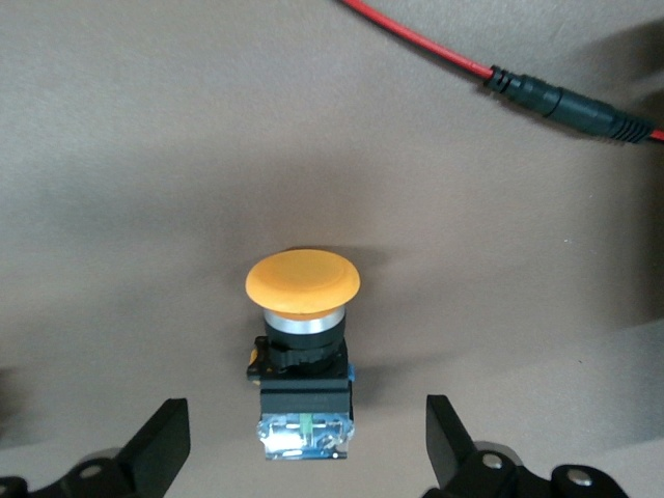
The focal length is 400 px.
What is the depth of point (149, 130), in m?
0.137
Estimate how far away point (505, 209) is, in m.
0.151
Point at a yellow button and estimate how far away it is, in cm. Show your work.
Location: (301, 284)
Endpoints: (246, 284), (359, 284)
Span in pixels = 359 - 246 = 113 px
Physical span ≈ 3.8 cm
Distance = focal length × physical span / span in pixels = 400 × 3.8 / 113 = 13.5 cm
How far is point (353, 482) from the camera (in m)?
0.199
